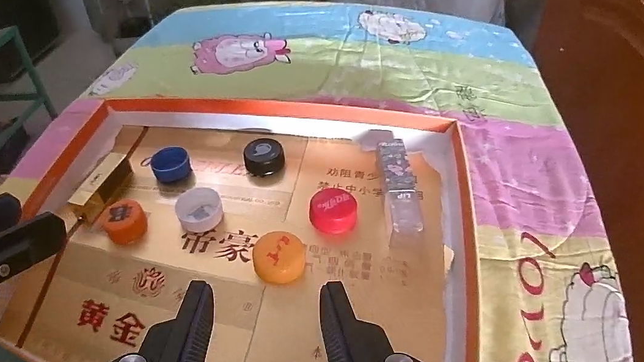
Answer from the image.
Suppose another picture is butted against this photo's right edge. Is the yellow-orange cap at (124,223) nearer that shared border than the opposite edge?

no

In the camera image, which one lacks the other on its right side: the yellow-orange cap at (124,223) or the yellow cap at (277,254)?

the yellow cap

